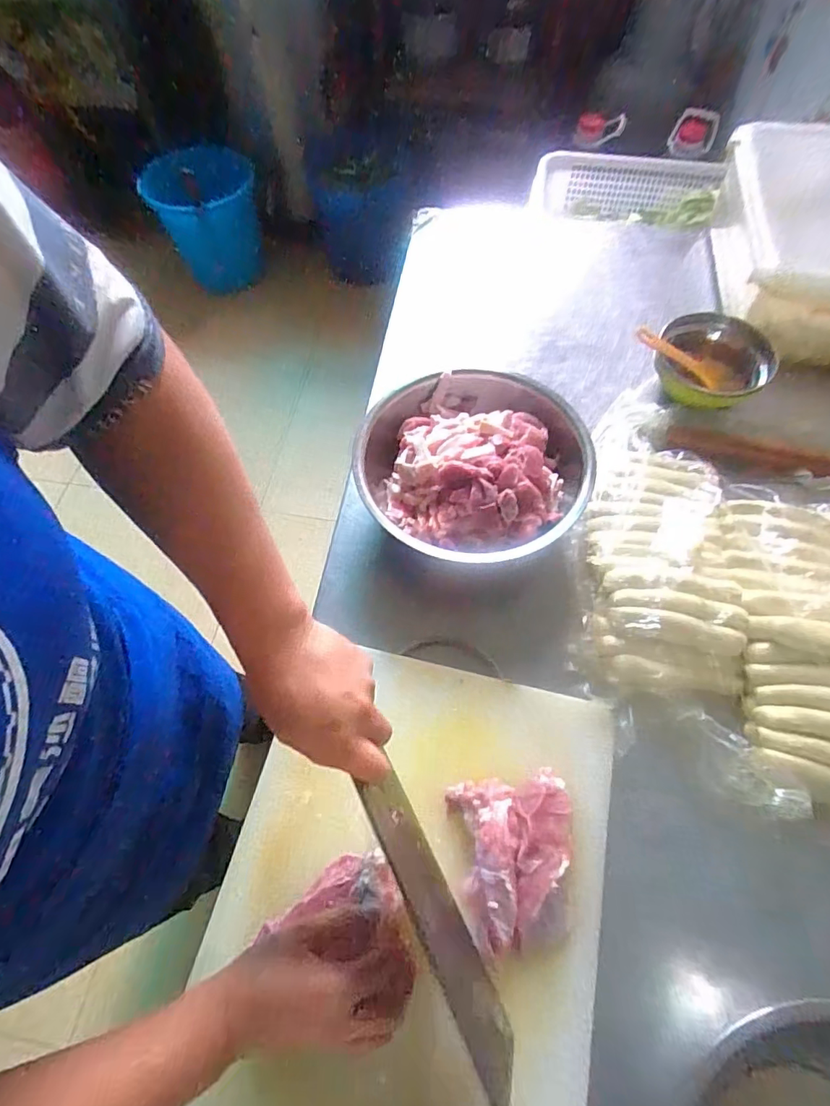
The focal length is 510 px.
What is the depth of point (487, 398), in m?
0.53
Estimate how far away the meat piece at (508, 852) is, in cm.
42.6
